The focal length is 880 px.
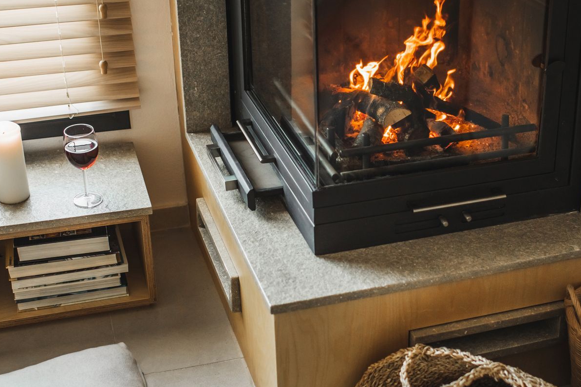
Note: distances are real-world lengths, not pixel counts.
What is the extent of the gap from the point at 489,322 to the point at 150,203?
38.7 inches

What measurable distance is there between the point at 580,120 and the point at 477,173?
0.88 feet

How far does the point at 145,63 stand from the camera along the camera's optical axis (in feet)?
8.95

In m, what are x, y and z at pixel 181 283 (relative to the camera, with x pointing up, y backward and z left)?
(-0.27, -2.68, 0.33)

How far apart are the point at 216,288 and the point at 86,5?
3.05 feet

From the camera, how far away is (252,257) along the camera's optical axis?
2.02 m

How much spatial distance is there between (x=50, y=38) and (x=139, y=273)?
0.75 m

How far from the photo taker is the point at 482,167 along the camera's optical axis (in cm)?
205

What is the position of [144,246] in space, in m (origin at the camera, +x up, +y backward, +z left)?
(-0.15, -2.48, 0.41)

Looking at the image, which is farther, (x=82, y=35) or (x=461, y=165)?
(x=82, y=35)

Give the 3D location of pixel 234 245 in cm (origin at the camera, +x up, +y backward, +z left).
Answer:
(-13, -221, 14)

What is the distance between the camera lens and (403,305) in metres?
1.96

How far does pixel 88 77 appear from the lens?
2.67 meters

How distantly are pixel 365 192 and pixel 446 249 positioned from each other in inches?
9.4

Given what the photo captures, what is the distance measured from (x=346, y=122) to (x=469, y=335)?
0.58 meters

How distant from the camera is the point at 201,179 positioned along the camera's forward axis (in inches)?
102

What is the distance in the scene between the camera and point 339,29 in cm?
188

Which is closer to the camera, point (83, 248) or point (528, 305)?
point (528, 305)

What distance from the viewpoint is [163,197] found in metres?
2.95

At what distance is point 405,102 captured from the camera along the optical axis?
203cm

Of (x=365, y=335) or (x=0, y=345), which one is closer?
(x=365, y=335)
